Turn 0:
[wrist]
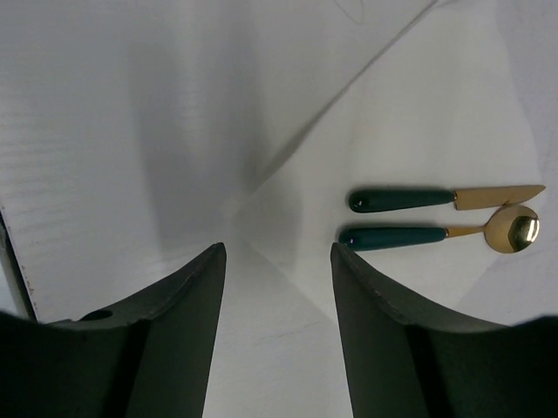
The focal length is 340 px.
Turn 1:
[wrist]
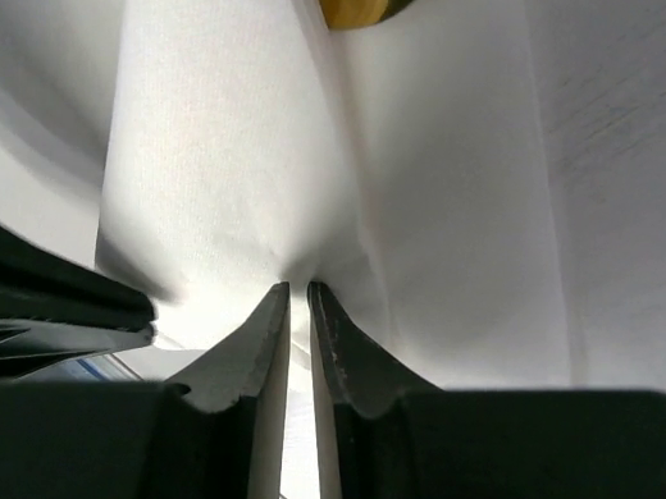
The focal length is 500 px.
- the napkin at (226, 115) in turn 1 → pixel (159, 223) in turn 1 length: 51 millimetres.
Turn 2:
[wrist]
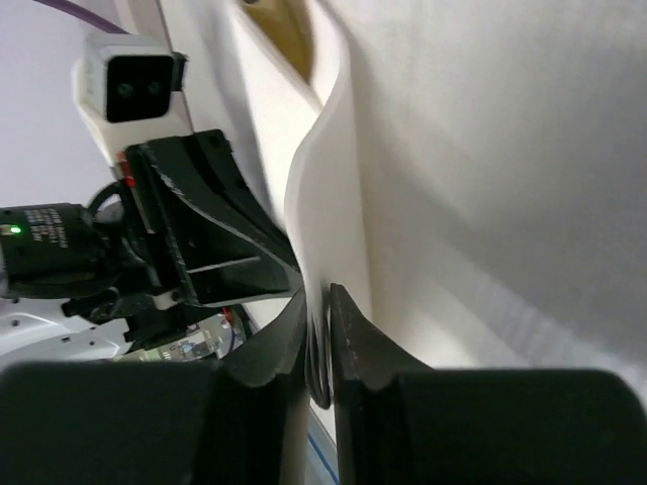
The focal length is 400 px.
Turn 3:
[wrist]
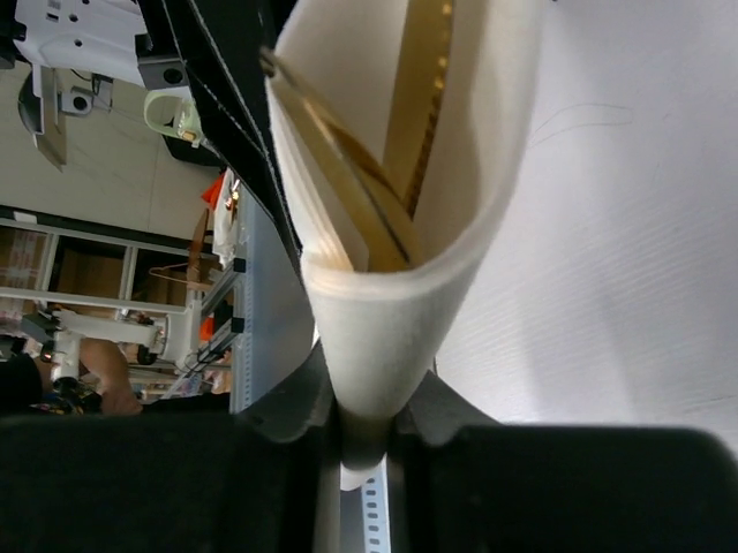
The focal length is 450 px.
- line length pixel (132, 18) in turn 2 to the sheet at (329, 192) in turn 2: 478 millimetres.
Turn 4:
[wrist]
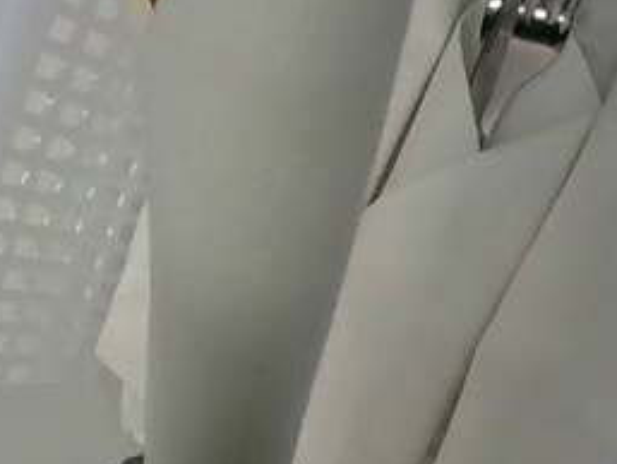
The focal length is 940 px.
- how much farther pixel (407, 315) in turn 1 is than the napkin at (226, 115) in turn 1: 23 millimetres.
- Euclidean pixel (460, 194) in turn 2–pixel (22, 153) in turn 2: 736 millimetres.
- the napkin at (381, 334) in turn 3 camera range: 68 millimetres.
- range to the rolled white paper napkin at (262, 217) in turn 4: 83 millimetres.
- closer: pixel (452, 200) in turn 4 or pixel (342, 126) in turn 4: Pixel (342, 126) in turn 4.
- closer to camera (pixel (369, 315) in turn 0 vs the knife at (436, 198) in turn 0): Pixel (369, 315) in turn 0.
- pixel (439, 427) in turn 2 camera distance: 31 millimetres.
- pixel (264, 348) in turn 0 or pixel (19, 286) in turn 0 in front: Pixel (19, 286) in turn 0.
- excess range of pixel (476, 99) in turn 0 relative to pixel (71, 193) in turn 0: 78 millimetres.
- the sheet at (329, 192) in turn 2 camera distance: 145 millimetres.
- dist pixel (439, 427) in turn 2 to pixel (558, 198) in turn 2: 85 millimetres.
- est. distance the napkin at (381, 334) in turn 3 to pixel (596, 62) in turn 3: 319 millimetres.
